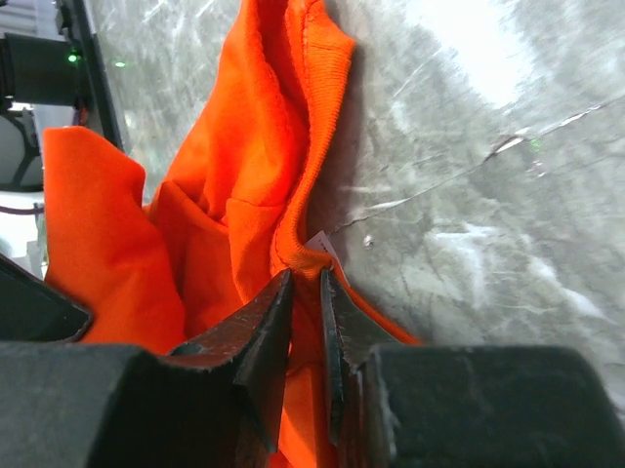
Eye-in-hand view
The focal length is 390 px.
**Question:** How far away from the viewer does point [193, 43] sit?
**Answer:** The distance between the camera and point [193, 43] comes out to 217 mm.

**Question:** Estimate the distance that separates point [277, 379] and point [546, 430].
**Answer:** Point [277, 379] and point [546, 430] sit about 81 mm from each other.

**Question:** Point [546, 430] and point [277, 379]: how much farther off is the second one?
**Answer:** From the camera, point [277, 379] is more distant than point [546, 430] by 72 mm.

